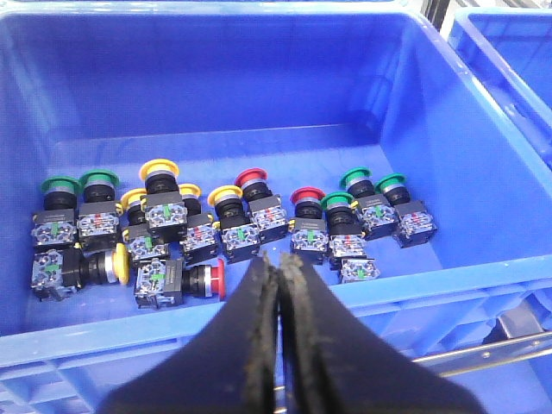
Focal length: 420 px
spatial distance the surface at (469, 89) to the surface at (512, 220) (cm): 12
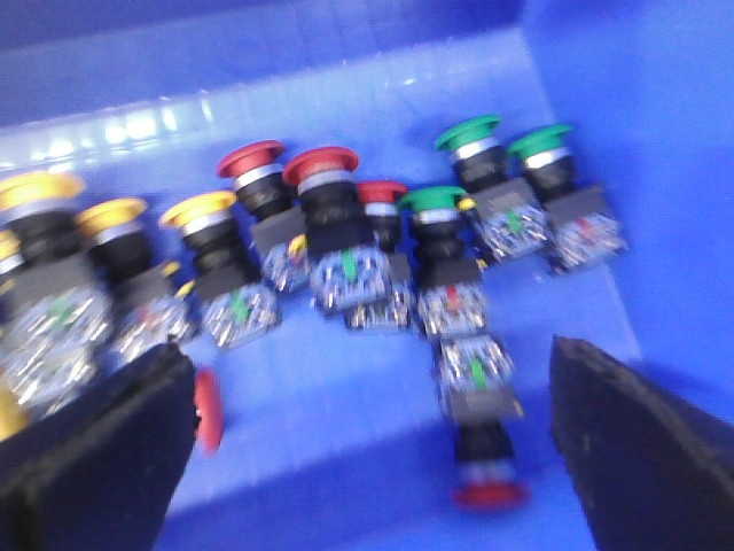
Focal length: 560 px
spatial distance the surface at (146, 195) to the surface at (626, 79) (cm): 25
